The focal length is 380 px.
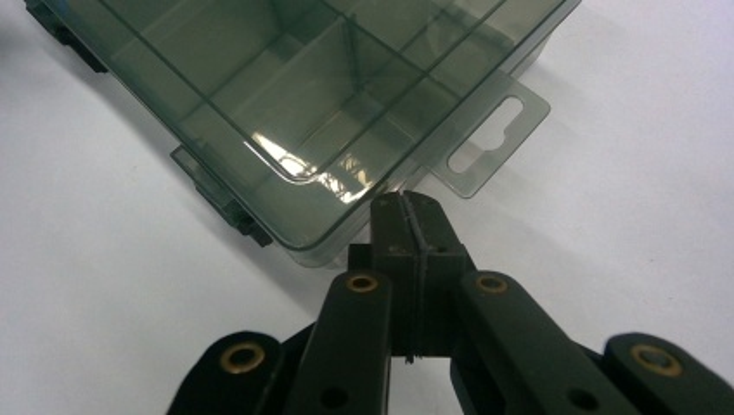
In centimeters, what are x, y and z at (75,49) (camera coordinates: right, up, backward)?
(-13.3, 7.2, -17.1)

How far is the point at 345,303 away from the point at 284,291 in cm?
7.9

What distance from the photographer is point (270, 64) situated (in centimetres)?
16.8

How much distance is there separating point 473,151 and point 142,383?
0.148m

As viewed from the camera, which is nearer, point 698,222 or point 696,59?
point 698,222

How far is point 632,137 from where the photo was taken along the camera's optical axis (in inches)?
5.78

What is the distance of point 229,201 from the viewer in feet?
0.385

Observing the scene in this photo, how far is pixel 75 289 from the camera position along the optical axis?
14.3cm

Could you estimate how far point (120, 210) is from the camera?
15.2 cm

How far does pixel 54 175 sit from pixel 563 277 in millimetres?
208

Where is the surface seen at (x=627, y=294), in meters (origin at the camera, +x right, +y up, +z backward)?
(0.090, -0.030, -0.129)

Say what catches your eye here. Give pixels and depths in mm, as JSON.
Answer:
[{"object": "box", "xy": [286, 95], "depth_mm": 162}]

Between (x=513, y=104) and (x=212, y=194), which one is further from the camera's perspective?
(x=513, y=104)

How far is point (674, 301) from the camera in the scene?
12.7 centimetres

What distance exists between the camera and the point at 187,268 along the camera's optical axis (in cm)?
14.2

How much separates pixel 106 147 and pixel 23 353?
0.275 feet

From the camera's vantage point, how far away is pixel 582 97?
6.04 inches

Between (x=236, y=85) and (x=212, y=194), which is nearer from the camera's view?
(x=212, y=194)
